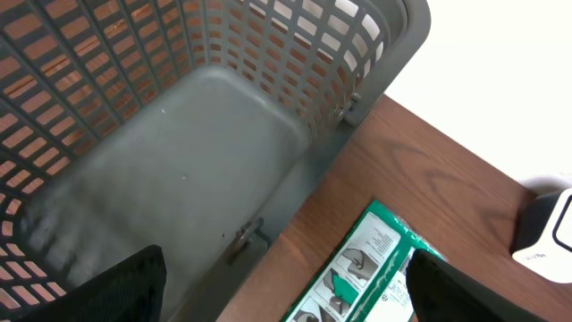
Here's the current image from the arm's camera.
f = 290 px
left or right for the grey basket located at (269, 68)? left
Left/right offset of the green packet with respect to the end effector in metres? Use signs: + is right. 0.092
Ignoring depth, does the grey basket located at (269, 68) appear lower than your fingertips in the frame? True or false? false
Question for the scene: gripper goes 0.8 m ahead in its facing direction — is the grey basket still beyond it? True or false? false
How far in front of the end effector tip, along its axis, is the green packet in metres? 0.203
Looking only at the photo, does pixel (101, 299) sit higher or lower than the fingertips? lower
